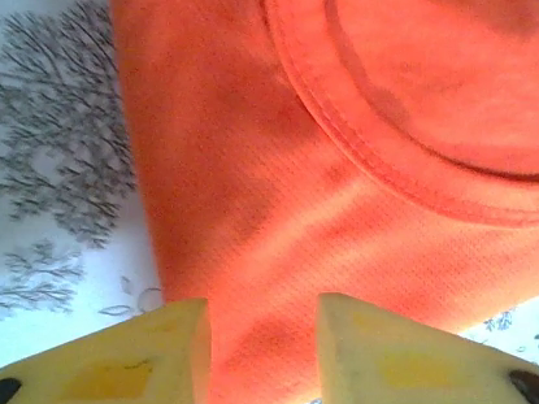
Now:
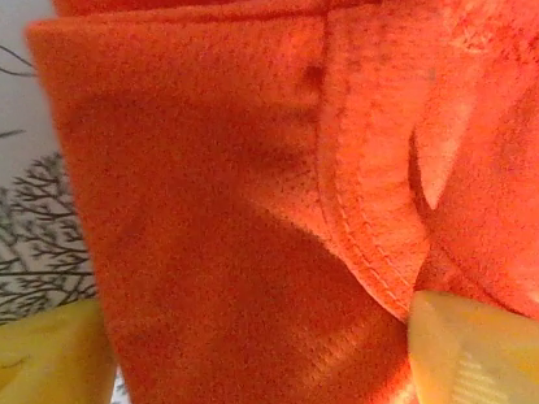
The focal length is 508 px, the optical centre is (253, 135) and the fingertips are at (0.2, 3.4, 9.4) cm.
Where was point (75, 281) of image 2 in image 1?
[94, 97]
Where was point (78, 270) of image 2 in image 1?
[96, 89]
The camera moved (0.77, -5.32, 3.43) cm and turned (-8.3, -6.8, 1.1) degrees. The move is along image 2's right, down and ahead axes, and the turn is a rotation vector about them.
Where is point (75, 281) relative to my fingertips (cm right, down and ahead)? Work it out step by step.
Match in image 1: (94, 97)
Lens distortion: small
Without the rotation = (94, 97) rotated by (8.3, 6.8, -1.1) degrees = (154, 26)
Parallax in y = 26 − 281 = -255 px
Pixels from centre = 26 − 135 = -109 px
Depth = (focal length × move down − pixels from centre × move ahead) ÷ parallax = (508 × (-5.32) − (-109) × 3.43) ÷ (-255) = (-2702.56 − (-373.87)) ÷ (-255) = -2328.69 ÷ (-255) = 9.1 cm
Right of the camera = (x − centre x) × depth ÷ focal length = (75 − 253) × 9.1 ÷ 508 = -3.2 cm
Down from the camera = (y − centre y) × depth ÷ focal length = (281 − 135) × 9.1 ÷ 508 = 2.6 cm
Offset = (right, down, depth) − fingertips = (-3.2, 2.6, 9.1) − (0.2, 3.4, 9.4) = (-3.4, -0.8, -0.3) cm
Would closing now pinch that exact spot? maybe
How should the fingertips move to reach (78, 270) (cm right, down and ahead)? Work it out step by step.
Match in image 1: (96, 89)
Lens distortion: small
Without the rotation = (96, 89) rotated by (8.3, 6.8, -1.1) degrees = (156, 18)
Parallax in y = 18 − 270 = -252 px
Pixels from centre = 18 − 135 = -117 px
Depth = (focal length × move down − pixels from centre × move ahead) ÷ parallax = (508 × (-5.32) − (-117) × 3.43) ÷ (-252) = (-2702.56 − (-401.31)) ÷ (-252) = -2301.25 ÷ (-252) = 9.1 cm
Right of the camera = (x − centre x) × depth ÷ focal length = (78 − 253) × 9.1 ÷ 508 = -3.1 cm
Down from the camera = (y − centre y) × depth ÷ focal length = (270 − 135) × 9.1 ÷ 508 = 2.4 cm
Offset = (right, down, depth) − fingertips = (-3.1, 2.4, 9.1) − (0.2, 3.4, 9.4) = (-3.3, -1.0, -0.3) cm
Would closing now pinch that exact spot? maybe
